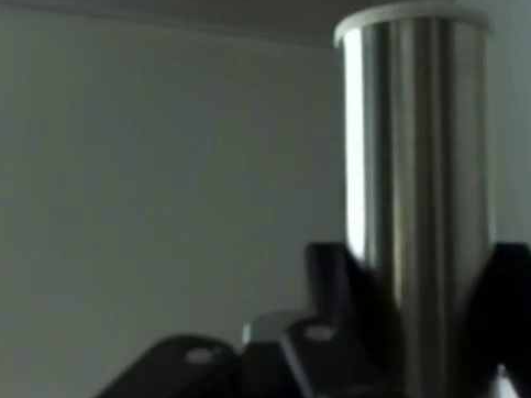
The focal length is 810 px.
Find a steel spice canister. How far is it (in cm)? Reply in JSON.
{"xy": [416, 122], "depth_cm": 15.0}
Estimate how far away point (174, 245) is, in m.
0.850
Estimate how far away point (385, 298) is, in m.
0.150
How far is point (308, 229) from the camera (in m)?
0.936
